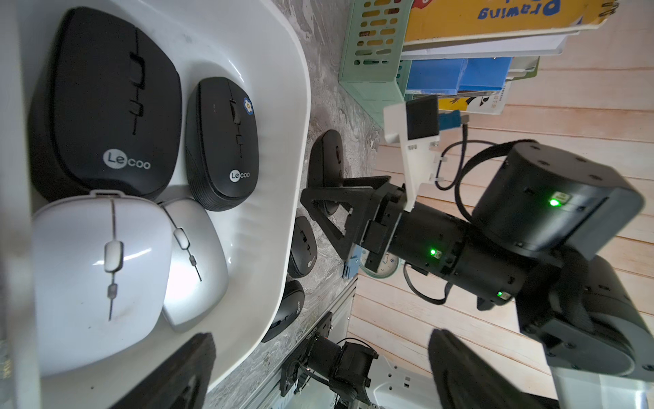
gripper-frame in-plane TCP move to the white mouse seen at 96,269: Left: 0.103 meters / up: 0.018 meters
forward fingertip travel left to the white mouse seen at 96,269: 0.019 meters
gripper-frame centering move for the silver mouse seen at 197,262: Left: 0.095 meters / down: 0.026 meters
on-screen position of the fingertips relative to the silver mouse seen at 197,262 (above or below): Below
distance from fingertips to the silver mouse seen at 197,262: 0.125 meters
